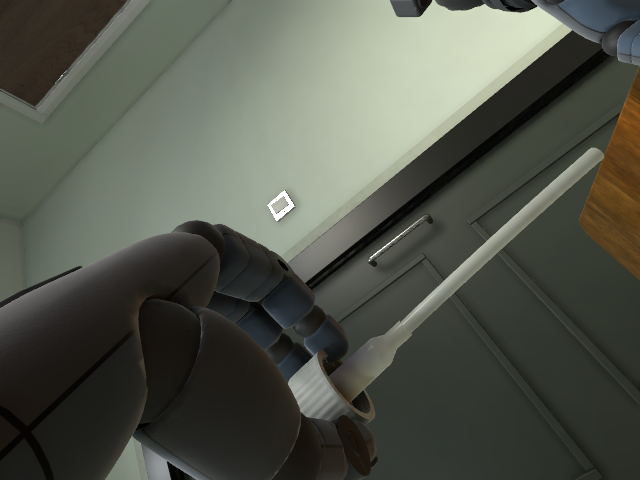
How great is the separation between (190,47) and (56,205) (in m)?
1.124

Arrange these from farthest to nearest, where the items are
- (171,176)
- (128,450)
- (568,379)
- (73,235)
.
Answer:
(73,235)
(171,176)
(128,450)
(568,379)

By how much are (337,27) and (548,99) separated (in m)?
0.815

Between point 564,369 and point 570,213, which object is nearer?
point 564,369

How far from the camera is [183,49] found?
1848 mm

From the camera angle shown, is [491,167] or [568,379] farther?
[491,167]

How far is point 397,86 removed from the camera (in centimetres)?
118.3

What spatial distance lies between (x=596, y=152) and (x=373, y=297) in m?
0.935

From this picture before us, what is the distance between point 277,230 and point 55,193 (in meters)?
1.584

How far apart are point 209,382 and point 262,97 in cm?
154.5

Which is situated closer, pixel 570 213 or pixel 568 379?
pixel 568 379

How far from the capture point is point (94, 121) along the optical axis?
6.249ft

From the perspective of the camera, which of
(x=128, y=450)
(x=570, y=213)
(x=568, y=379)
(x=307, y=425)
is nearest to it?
(x=307, y=425)

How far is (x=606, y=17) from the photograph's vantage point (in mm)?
210

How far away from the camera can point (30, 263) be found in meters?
1.955

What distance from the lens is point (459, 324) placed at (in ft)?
3.018

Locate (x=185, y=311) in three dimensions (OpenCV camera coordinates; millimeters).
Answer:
(-27, 14, 73)

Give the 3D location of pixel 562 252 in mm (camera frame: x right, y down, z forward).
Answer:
(571, 29, 862)

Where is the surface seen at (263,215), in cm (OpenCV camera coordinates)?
(-19.9, -8.6, 128.9)

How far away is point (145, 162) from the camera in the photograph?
1.728m

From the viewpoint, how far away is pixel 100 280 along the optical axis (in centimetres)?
6.7

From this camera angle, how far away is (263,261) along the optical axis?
0.435ft

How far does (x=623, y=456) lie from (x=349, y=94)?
1.184 m
